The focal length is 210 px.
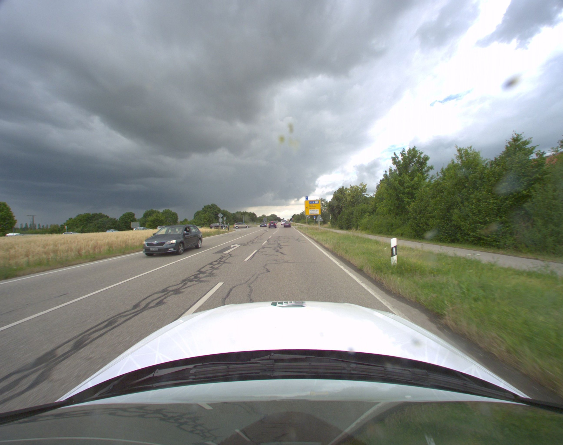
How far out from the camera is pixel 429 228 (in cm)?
1454

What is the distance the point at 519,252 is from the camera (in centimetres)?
853

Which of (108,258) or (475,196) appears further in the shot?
(475,196)

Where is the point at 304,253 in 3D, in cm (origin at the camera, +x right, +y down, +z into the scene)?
(89, 150, 988)

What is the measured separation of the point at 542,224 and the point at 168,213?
86818 millimetres

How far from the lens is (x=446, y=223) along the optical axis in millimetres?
12601

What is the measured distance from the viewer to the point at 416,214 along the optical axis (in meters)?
15.5

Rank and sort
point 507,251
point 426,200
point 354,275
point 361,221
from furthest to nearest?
1. point 361,221
2. point 426,200
3. point 507,251
4. point 354,275

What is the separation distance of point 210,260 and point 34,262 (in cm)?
641

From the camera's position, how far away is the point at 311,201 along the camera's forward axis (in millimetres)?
34460

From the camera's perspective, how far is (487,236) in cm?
1062

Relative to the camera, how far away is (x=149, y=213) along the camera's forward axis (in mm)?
78913

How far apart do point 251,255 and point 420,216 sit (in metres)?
13.1

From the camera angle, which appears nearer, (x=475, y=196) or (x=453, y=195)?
(x=475, y=196)

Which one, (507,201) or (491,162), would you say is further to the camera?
(491,162)

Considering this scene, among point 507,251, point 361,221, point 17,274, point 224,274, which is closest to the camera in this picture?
point 224,274

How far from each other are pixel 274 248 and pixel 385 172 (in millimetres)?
15104

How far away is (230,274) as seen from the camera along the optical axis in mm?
6100

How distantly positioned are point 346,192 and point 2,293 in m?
35.9

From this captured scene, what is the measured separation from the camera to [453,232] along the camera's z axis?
12.5m

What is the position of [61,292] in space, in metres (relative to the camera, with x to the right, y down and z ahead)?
(-5.16, 1.61, 4.86)

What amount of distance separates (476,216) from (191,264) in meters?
13.8

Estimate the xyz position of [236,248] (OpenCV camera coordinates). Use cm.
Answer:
(-285, 155, 1231)
